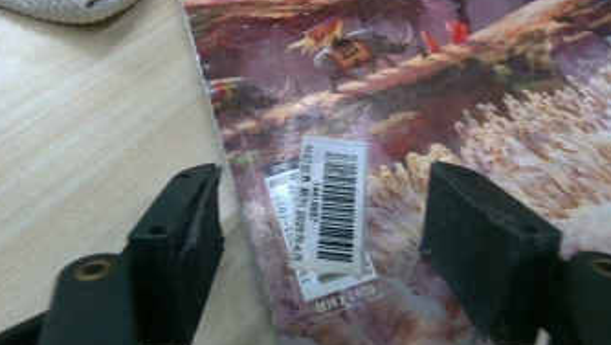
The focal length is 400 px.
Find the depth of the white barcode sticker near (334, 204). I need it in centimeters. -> Approx. 11.2 cm
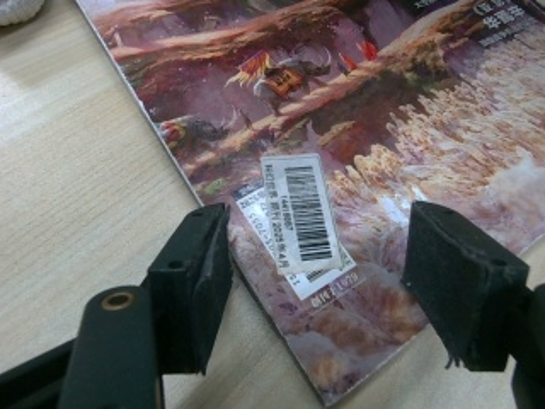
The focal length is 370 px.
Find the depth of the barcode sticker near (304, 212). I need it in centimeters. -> Approx. 11.5 cm
